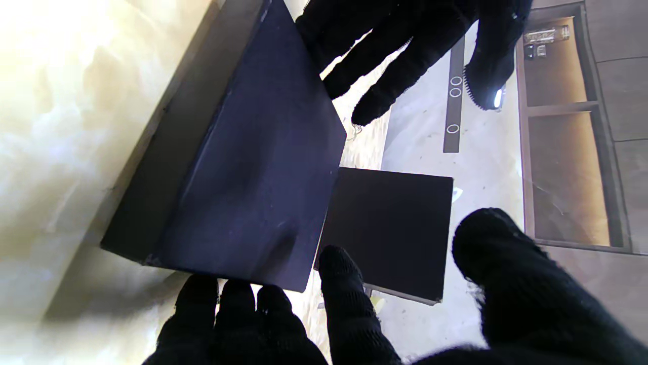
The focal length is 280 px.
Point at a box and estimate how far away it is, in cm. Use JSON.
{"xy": [390, 228], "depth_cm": 33.5}
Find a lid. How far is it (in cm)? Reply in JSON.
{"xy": [253, 167], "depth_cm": 11.8}
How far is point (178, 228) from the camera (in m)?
0.089
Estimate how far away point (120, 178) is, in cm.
11.8
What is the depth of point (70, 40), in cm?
9.6
